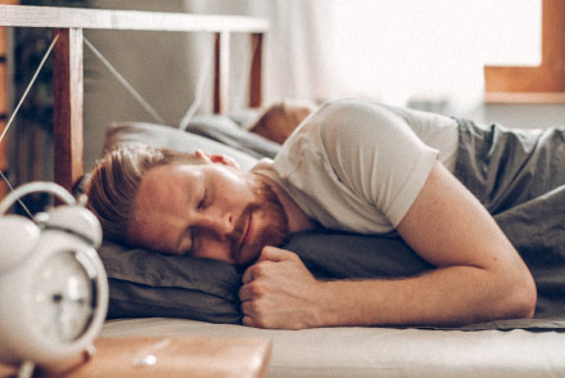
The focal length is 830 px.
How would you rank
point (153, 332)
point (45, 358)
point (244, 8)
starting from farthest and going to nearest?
1. point (244, 8)
2. point (153, 332)
3. point (45, 358)

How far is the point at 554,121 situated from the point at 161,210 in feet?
6.88

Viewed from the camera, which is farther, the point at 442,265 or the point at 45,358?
the point at 442,265

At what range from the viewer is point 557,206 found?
4.28 ft

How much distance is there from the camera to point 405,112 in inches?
57.8

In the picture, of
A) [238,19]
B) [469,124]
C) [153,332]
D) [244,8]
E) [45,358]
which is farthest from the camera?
[244,8]

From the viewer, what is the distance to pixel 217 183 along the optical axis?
1.20m

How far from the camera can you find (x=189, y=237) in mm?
1209

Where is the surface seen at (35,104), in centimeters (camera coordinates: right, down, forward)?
(-81, -28, 276)

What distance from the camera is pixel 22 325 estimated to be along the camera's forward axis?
57cm

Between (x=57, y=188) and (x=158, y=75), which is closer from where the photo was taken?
(x=57, y=188)

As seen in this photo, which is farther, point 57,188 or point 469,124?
point 469,124

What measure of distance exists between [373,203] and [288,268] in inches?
6.8

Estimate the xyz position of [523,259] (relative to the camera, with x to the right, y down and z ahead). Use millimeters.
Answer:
(382, 111, 1298)

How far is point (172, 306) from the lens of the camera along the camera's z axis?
1177mm

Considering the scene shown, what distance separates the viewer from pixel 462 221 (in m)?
1.15

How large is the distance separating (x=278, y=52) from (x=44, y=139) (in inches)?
35.3

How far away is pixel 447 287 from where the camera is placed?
1138 mm

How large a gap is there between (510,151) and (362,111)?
1.12 ft

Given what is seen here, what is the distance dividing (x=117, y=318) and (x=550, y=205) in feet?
2.27

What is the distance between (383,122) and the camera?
1.22m

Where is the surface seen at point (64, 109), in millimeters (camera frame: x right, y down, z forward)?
(-333, -121, 1287)

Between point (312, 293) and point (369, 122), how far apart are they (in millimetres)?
266
